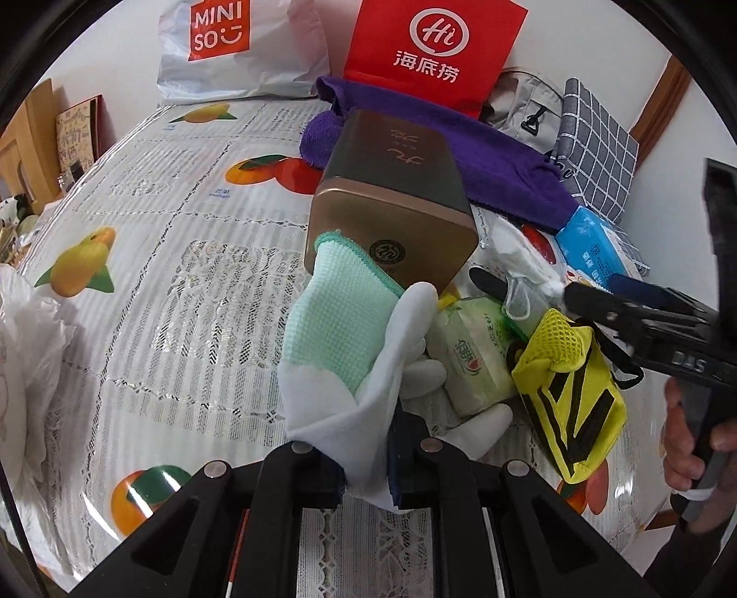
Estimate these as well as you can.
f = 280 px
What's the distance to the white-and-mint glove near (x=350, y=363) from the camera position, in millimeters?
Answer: It's roughly 94 millimeters from the lens.
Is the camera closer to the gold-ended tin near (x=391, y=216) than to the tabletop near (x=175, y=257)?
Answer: Yes.
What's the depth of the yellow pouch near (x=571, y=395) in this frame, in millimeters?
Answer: Around 127 millimeters.
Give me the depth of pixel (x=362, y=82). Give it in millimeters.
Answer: 307 millimeters or so.
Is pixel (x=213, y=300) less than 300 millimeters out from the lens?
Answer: Yes.
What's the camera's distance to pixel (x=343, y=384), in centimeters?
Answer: 9.0 centimeters from the camera.
